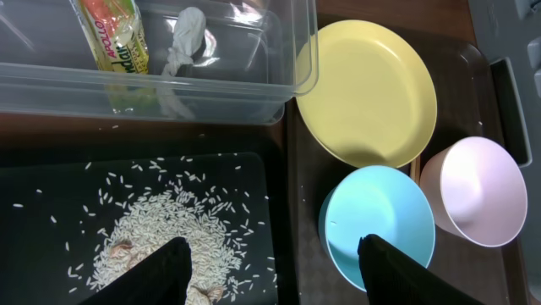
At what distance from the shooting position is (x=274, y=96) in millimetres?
214

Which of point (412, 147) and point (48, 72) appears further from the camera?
point (412, 147)

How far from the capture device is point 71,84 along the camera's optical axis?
188 mm

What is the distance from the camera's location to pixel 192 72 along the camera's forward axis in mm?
294

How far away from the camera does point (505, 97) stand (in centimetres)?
37.2

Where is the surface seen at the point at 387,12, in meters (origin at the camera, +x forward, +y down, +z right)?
(0.377, -0.195, 0.159)

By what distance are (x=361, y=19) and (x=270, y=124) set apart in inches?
7.89

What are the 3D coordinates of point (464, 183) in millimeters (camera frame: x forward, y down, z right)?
(347, 39, 244)

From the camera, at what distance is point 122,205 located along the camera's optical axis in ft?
0.836

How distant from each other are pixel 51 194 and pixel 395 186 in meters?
0.332

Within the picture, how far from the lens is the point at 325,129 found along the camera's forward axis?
0.318 meters

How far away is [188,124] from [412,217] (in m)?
0.254

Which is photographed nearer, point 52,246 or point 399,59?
point 52,246

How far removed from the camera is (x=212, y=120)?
0.285 metres

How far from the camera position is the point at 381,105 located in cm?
34.2

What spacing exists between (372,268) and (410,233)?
9.56 inches

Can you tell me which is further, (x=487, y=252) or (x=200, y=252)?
(x=487, y=252)
